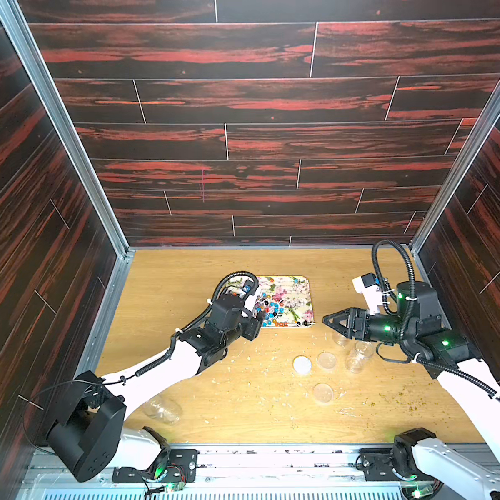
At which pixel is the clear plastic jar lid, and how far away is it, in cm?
(326, 361), 92.6 cm
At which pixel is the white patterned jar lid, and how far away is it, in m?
(302, 366), 0.907 m
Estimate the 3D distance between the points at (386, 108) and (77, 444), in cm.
100.9
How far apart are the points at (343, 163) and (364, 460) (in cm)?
83.3
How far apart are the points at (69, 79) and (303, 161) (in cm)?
66.6
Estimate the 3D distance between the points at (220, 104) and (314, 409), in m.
0.866
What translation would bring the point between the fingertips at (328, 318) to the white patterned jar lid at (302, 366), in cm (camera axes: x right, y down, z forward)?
-3.1, 16.5, 18.7
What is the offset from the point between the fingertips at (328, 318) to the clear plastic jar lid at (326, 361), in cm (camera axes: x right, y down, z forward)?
4.5, 15.6, 20.6
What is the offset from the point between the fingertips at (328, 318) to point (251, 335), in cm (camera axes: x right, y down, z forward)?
-18.3, 4.7, 4.0
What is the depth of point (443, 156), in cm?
94.7
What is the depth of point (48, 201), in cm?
82.6
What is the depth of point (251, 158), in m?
0.939
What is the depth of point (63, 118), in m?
0.840
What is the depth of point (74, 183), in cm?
96.6
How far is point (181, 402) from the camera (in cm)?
85.8
